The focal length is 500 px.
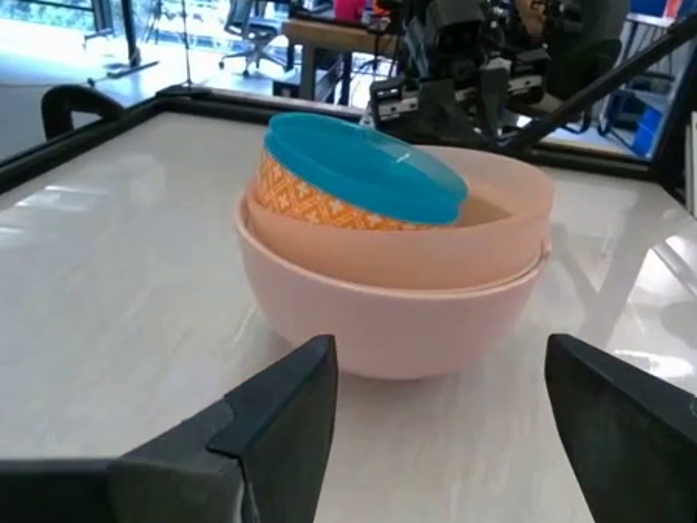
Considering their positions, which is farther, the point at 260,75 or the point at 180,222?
the point at 260,75

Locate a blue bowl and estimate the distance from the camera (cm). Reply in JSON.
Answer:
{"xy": [359, 164], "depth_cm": 28.1}

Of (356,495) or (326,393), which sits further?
(356,495)

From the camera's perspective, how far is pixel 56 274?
0.368 meters

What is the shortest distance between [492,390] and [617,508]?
0.231 m

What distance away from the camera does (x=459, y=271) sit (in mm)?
233

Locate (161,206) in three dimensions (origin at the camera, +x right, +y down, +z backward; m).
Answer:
(-0.172, -0.051, -0.482)

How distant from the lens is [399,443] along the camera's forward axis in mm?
259

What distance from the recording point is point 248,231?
266 mm

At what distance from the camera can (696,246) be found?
0.528m

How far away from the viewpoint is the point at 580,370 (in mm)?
86

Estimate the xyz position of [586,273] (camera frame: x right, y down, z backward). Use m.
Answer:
(0.222, 0.011, -0.447)

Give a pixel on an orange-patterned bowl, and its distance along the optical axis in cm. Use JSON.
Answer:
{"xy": [314, 205], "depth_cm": 24.2}

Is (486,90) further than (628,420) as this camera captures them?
Yes

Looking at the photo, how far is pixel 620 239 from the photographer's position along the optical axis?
0.523 meters

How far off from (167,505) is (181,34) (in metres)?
4.574

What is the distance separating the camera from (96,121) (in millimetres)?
640

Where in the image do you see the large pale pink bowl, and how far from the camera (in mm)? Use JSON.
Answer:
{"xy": [391, 305], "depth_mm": 226}

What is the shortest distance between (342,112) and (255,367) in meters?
0.548

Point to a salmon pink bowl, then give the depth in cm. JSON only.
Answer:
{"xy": [506, 198], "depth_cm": 31.4}

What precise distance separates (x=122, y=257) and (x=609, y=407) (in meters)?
0.384
